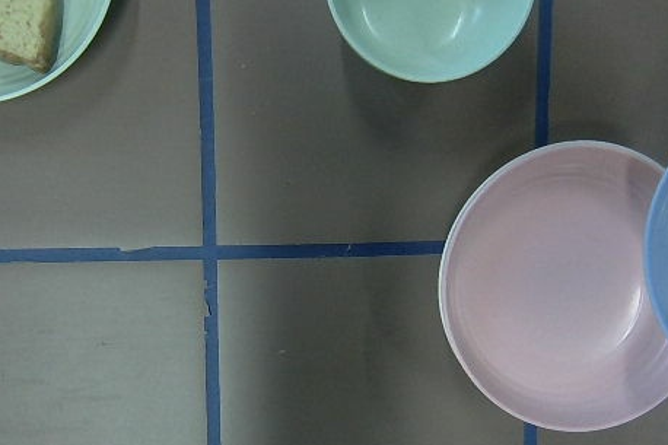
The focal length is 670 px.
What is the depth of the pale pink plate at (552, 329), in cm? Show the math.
Real size ≈ 20.2 cm
Edge pixels: (540, 150), (575, 429)
Apparent size = √((575 − 540)² + (429 − 150)²) = 281 px
Depth = focal length × real size ÷ apparent size = 670 × 20.2 ÷ 281 = 48.2 cm
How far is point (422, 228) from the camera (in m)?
0.495
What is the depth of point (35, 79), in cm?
45.7
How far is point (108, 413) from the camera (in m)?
0.501
